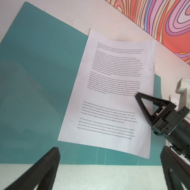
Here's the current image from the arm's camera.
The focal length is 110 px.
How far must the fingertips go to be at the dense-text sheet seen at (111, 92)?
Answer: 216 millimeters
